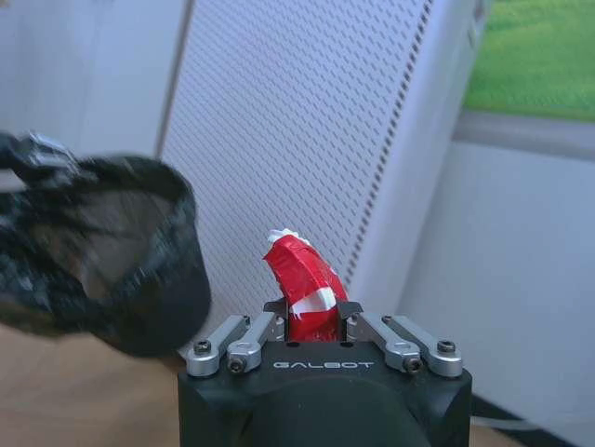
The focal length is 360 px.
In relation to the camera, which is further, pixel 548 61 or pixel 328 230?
pixel 548 61

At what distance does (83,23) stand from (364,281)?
1125 millimetres

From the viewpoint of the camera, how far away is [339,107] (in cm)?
60.1

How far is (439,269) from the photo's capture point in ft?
3.104

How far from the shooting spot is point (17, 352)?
75.3cm

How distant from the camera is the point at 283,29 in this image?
667 millimetres

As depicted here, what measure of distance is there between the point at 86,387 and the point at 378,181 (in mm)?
674

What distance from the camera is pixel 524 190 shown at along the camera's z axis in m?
0.843

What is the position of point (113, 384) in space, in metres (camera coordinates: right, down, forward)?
(-0.366, 0.321, 0.735)

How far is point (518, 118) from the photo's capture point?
84.5 cm

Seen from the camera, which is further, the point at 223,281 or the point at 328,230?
the point at 223,281

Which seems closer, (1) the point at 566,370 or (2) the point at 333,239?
(2) the point at 333,239

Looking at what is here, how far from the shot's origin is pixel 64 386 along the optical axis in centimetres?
69.2

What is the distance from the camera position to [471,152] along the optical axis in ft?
2.958

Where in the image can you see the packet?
[299, 277]

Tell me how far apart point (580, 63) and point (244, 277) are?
83.5 cm

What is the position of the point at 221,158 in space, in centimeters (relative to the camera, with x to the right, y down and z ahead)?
(-15.0, -14.1, 76.0)

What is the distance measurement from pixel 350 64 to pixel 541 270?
0.642 meters
